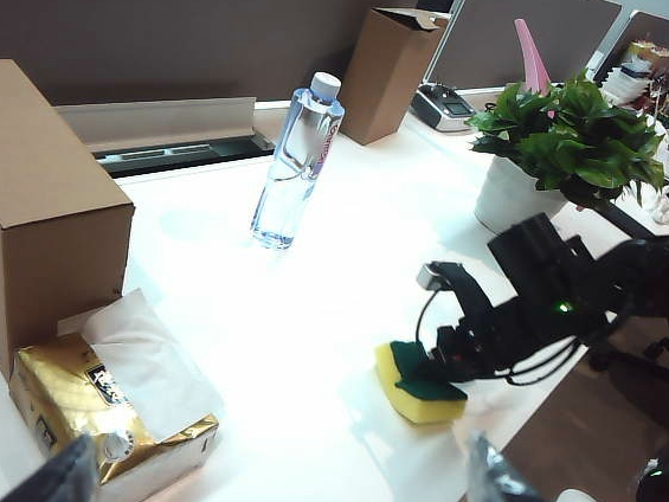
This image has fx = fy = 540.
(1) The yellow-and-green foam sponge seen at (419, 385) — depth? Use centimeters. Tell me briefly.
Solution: The z-distance from the camera to the yellow-and-green foam sponge seen at (419, 385) is 56.7 centimeters.
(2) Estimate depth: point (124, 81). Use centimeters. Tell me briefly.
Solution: Point (124, 81) lies at roughly 76.9 centimeters from the camera.
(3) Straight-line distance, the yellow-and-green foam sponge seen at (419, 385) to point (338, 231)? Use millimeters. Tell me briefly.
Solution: Between the yellow-and-green foam sponge seen at (419, 385) and point (338, 231), the distance is 296 millimeters.
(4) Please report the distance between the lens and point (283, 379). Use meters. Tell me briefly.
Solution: Looking through the camera, point (283, 379) is about 0.550 meters away.
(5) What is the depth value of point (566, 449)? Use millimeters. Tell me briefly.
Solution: Measured from the camera, point (566, 449) is 1739 millimeters away.
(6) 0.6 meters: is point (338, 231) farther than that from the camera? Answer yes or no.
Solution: Yes.
